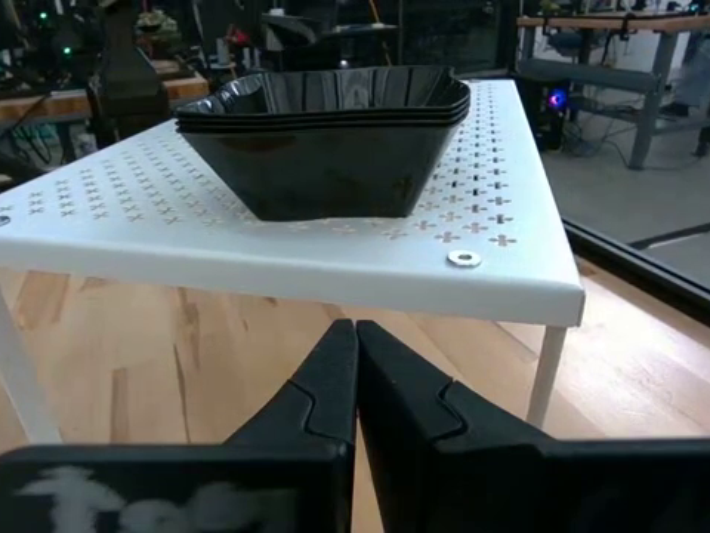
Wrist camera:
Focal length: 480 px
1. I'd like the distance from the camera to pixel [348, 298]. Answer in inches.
5.5 in
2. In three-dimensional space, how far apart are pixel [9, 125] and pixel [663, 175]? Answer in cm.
344.8 cm
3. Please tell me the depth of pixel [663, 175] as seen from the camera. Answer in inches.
122.2 in
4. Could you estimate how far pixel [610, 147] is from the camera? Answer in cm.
362.9 cm
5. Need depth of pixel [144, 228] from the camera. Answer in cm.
16.5 cm
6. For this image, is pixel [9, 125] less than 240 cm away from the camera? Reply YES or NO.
YES
